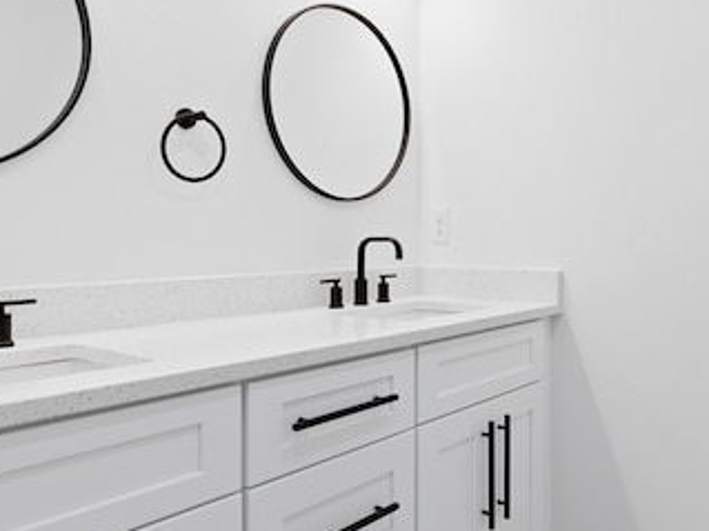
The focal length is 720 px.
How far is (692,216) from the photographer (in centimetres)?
179

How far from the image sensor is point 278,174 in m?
2.04

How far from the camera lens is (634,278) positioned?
1.91 meters

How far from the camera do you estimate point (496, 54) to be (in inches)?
87.1

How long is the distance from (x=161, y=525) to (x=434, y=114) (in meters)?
1.66

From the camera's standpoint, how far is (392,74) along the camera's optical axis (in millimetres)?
2342

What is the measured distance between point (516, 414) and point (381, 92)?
43.5 inches

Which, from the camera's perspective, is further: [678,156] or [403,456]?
[678,156]

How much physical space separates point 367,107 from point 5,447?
1581 mm

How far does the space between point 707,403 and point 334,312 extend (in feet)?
3.37

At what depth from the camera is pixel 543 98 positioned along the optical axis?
210 cm

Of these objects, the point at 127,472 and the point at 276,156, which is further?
the point at 276,156

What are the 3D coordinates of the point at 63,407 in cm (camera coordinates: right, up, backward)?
(-37, -19, -100)

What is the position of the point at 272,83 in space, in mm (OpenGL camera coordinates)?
(-215, 498, -2006)

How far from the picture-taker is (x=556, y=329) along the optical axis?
6.80 feet

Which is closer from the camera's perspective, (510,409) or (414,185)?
(510,409)

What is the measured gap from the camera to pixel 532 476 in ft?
6.43

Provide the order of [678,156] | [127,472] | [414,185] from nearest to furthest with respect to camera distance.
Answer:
[127,472] < [678,156] < [414,185]

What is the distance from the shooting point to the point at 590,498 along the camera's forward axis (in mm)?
2010

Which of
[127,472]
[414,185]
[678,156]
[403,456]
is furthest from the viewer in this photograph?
[414,185]

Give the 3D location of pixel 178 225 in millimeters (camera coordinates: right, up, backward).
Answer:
(-415, 96, -1804)

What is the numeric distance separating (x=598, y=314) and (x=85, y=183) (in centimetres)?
136

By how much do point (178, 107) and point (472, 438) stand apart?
1075 millimetres
